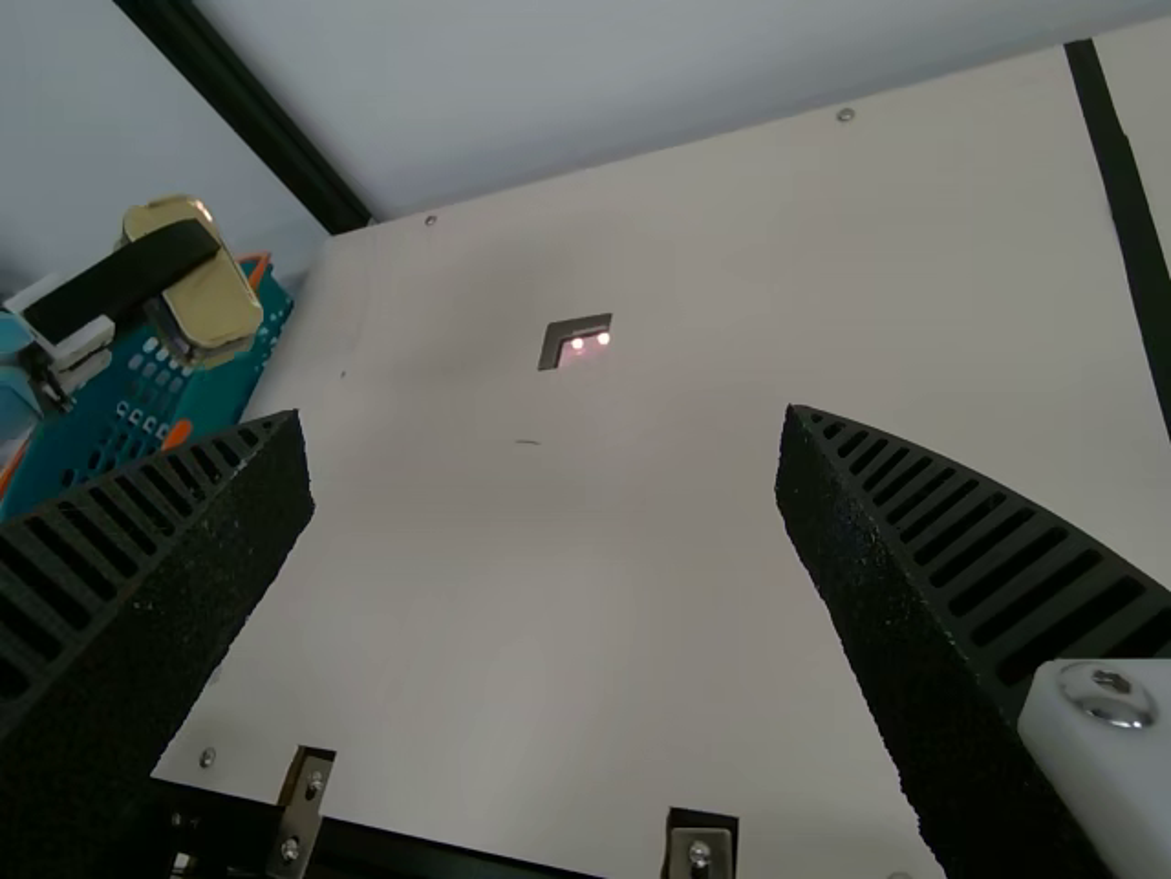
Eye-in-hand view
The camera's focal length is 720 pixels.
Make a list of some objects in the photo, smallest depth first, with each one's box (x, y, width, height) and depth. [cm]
1. black strap: [1065, 40, 106, 392], 43.1 cm
2. metal bracket: [265, 747, 70, 132], 49.2 cm
3. teal plastic basket: [0, 266, 293, 252], 88.3 cm

